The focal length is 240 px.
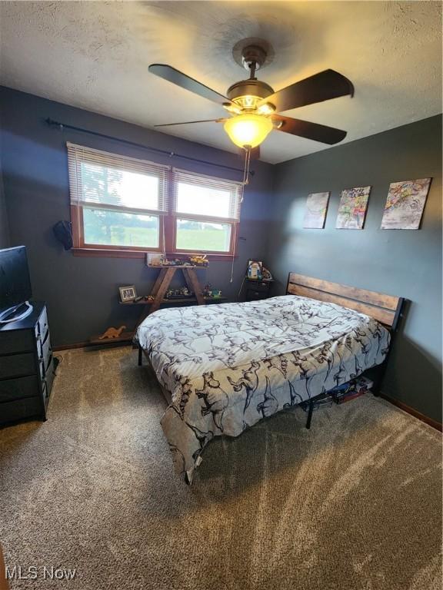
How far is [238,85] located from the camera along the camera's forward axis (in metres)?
1.40

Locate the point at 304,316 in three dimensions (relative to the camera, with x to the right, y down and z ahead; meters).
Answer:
(0.94, 0.24, 2.74)

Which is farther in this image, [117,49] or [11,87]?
[11,87]

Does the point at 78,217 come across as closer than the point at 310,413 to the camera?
No

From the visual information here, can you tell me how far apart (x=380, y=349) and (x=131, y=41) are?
3102 mm

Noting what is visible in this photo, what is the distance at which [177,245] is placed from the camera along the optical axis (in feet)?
11.0

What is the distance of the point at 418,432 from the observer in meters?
2.08

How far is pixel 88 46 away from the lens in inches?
63.2

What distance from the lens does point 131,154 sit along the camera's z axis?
9.24ft

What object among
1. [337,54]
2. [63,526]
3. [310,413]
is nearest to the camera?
[63,526]

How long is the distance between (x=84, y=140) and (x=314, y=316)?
3133 mm

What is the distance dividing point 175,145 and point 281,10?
2060 mm

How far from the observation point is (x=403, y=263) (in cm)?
237

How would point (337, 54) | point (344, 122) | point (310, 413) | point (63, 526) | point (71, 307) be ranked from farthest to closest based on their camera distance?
point (71, 307) → point (344, 122) → point (310, 413) → point (337, 54) → point (63, 526)

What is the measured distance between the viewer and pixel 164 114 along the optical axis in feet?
7.98

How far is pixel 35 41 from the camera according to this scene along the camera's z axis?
5.26 feet

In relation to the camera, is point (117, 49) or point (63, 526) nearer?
point (63, 526)

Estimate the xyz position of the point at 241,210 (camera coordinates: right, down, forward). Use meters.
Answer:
(0.31, -1.30, 3.70)

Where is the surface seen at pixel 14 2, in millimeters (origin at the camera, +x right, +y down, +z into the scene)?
(-1123, -1591, 1312)

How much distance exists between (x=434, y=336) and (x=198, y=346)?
213 centimetres

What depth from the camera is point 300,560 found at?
3.84 ft

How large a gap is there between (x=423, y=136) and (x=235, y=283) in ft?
8.82

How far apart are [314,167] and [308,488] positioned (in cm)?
342
